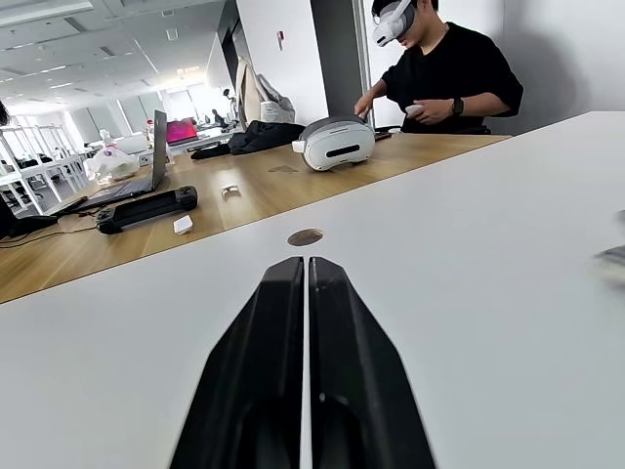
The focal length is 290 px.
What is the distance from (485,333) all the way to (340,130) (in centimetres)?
56.5

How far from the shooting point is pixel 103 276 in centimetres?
40.4

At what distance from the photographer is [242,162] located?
3.562 ft

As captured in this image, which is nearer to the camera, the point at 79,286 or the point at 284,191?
the point at 79,286

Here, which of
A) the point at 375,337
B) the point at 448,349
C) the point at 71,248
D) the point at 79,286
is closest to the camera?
the point at 375,337

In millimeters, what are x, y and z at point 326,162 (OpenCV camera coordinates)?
(26, -203, 674)

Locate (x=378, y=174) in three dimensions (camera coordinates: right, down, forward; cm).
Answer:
(12.9, -15.8, 60.2)

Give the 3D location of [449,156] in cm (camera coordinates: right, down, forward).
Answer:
(27.7, -19.6, 61.0)

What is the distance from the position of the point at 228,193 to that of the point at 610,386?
69.3 centimetres

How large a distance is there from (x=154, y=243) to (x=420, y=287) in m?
0.43

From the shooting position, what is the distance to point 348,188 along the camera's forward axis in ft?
1.85

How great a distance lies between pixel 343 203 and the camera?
18.79 inches

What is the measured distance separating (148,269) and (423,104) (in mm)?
992

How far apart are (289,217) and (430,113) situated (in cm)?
79.4

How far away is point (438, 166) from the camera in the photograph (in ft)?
1.81

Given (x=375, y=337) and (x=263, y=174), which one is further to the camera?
(x=263, y=174)

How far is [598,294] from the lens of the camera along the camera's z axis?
0.21 metres

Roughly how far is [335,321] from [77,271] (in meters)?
0.53

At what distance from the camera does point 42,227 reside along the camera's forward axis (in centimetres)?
75.6

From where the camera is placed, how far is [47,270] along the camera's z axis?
474 mm

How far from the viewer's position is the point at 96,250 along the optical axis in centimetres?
51.1

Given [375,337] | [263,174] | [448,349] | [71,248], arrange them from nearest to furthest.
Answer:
[375,337] → [448,349] → [71,248] → [263,174]

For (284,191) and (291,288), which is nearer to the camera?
(291,288)
